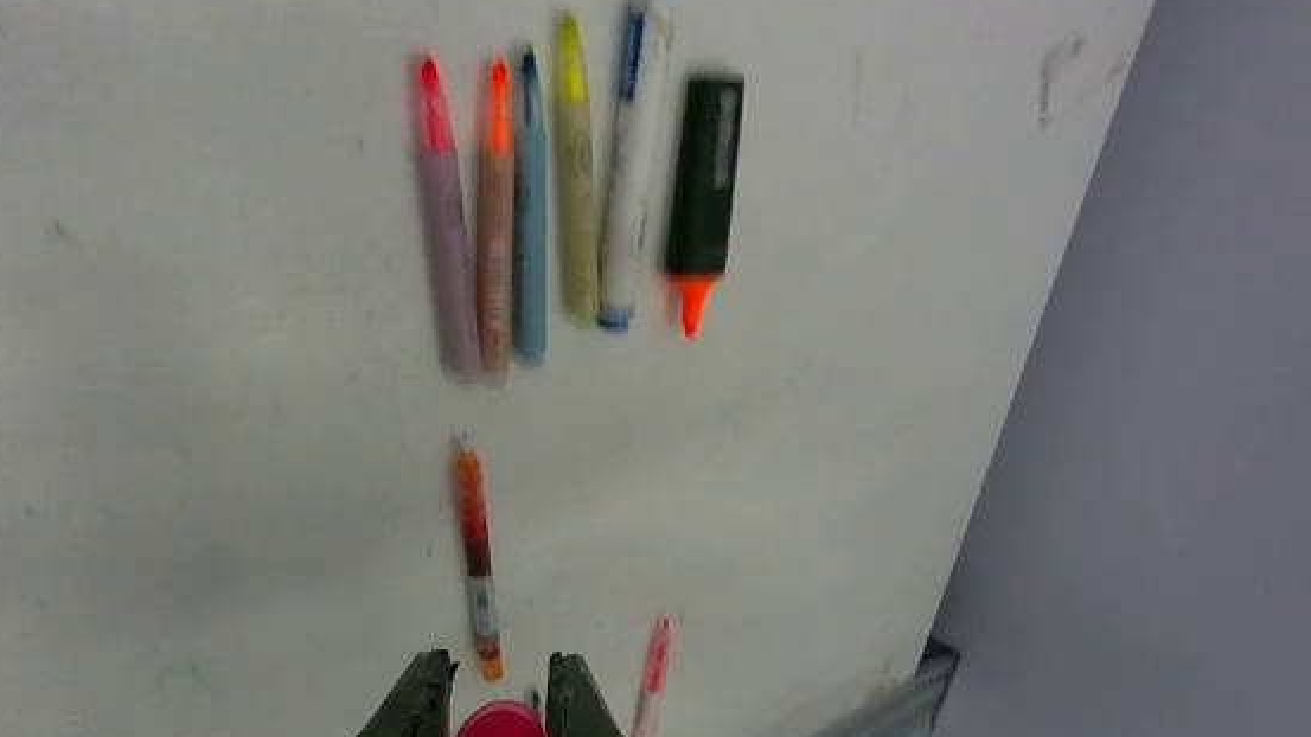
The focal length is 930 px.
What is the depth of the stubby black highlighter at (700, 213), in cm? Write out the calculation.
Physical size: about 9.9 cm
Edge pixels: (687, 337), (716, 76)
Size in the image = sqrt((716 - 687)^2 + (337 - 76)^2) = 263 px
Depth = focal length * physical size / size in the image = 930 * 9.9 / 263 = 35.0 cm
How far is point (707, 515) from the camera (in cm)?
46.3
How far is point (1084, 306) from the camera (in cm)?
63.1
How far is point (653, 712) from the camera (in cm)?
50.6
